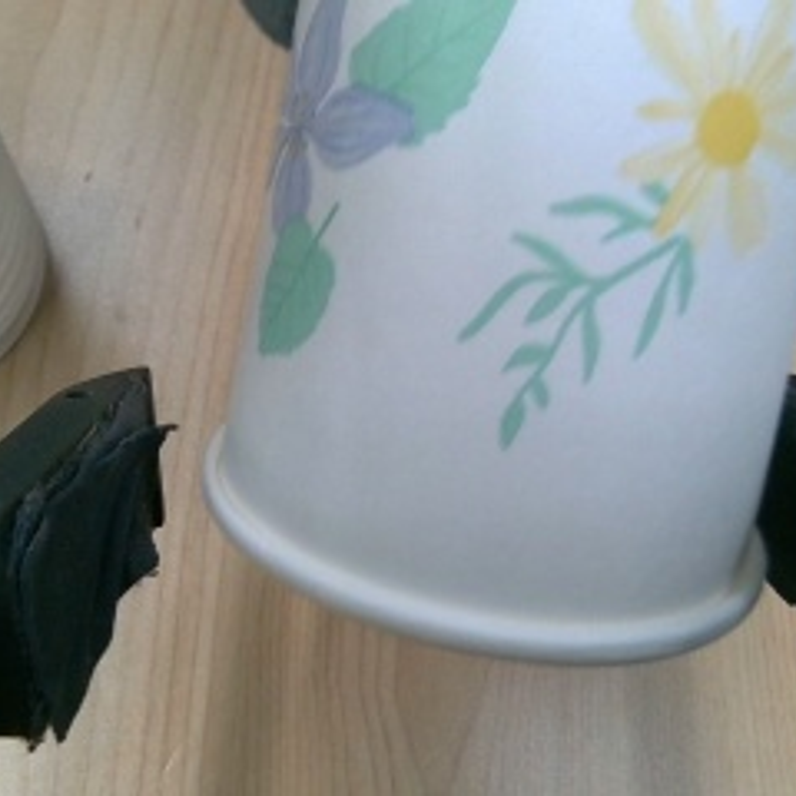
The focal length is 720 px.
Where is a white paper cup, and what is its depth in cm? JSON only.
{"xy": [552, 174], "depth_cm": 5.5}
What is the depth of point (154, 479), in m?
0.093
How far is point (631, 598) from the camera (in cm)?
6.7
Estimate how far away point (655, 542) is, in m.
0.066
